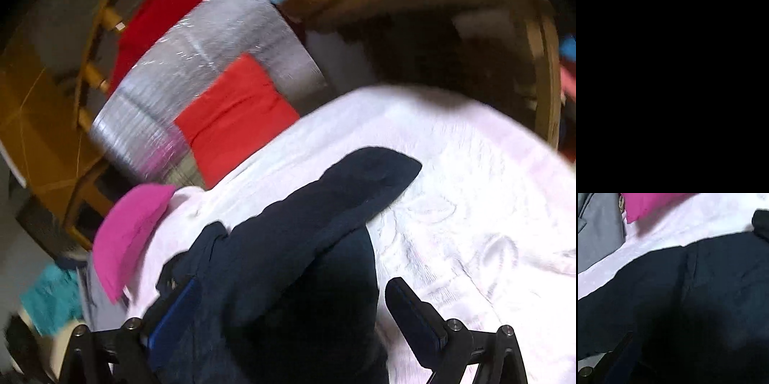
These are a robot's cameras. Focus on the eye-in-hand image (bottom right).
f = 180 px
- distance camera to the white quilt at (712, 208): 42.3 cm.
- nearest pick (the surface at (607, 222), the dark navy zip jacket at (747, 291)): The dark navy zip jacket at (747, 291).
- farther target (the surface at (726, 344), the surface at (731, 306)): The surface at (731, 306).
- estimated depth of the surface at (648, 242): 45.2 cm.
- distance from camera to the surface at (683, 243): 36.7 cm.
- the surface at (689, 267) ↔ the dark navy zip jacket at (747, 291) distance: 8.9 cm.
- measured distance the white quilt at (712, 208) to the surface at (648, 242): 18.4 cm.
